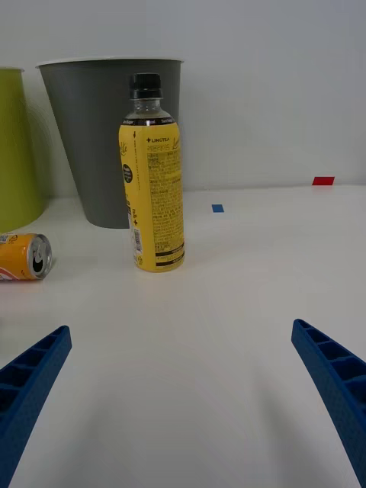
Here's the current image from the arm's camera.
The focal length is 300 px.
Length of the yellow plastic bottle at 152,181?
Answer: 0.205 meters
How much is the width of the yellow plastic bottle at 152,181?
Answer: 0.060 meters
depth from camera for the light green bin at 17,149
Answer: 0.457 meters
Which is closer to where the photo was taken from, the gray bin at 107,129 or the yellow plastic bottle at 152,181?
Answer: the yellow plastic bottle
